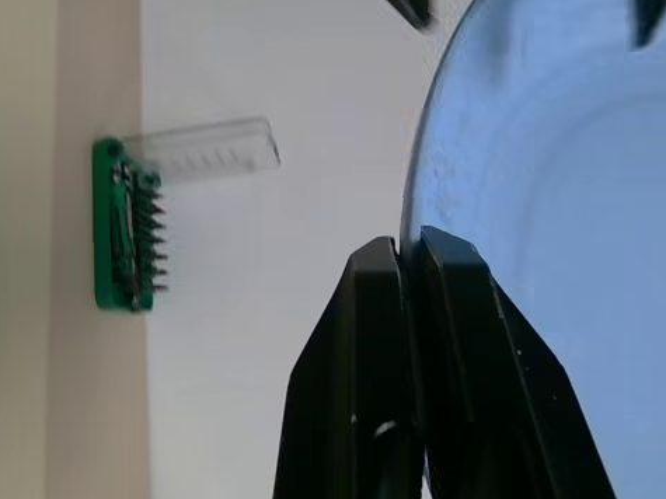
Relative to the camera, pixel <149, 353> sits at a depth of 60.1cm.
Of pixel <20, 447> and pixel <86, 217>, the camera is closer to pixel <20, 447>.
The photo places pixel <518, 59> at a depth of 12.2cm.
